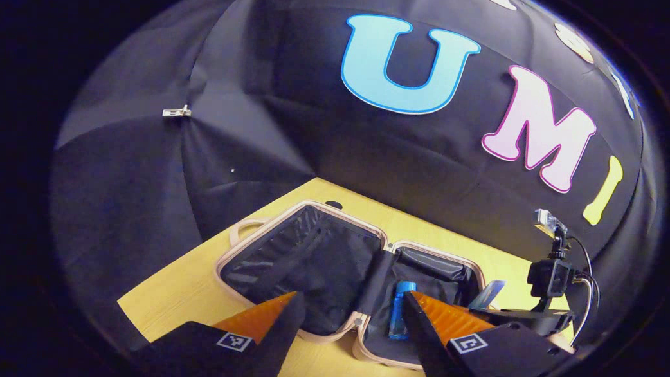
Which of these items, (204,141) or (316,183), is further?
(316,183)

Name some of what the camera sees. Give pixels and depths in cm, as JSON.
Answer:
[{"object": "blue-capped bottle", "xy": [396, 317], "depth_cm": 26.7}, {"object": "suitcase", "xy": [305, 255], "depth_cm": 36.0}]

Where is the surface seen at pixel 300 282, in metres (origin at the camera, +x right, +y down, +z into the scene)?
(-0.060, 0.173, 0.302)

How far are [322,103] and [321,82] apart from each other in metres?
0.072

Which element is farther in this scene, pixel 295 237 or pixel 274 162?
pixel 274 162

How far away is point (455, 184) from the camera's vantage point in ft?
1.632

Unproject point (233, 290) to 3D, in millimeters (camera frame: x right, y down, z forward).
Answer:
(-160, 171, 252)

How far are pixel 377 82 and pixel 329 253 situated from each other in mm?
441

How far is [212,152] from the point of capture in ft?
1.867

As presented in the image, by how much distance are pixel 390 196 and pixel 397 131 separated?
246 millimetres

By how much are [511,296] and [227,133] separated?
3.356 ft

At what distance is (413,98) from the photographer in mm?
410

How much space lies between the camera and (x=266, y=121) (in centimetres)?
61.8

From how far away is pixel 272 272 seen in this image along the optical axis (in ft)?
1.019

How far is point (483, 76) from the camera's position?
1.048ft

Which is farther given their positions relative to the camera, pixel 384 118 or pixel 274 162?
pixel 274 162

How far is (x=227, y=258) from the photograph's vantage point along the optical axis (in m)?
0.297

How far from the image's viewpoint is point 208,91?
0.491m
